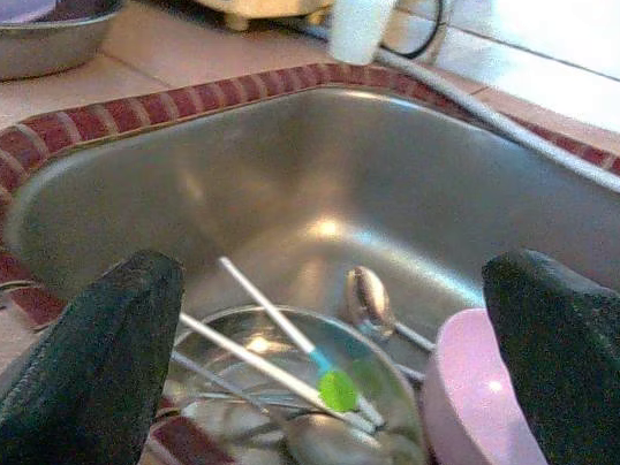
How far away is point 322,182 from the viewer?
1.273ft

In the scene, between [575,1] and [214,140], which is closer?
[214,140]

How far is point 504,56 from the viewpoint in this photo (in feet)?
1.31

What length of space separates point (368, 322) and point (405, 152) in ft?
0.47

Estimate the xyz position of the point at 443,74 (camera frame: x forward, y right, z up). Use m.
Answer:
(0.413, 0.119, 0.141)

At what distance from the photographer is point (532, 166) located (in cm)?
33.3

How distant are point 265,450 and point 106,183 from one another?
168mm

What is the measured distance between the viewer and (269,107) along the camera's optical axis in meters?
0.31

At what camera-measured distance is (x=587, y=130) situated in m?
0.36

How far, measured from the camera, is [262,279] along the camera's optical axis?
34.7 cm

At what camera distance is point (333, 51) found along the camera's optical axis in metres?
0.37

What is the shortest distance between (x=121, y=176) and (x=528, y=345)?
0.20 m

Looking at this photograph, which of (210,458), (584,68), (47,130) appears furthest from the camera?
(584,68)

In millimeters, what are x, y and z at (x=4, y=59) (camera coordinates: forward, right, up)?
(211, -143, 81)

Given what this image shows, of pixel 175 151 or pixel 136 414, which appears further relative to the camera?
pixel 175 151

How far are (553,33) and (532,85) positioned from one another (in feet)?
0.14

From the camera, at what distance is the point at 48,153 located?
190 mm
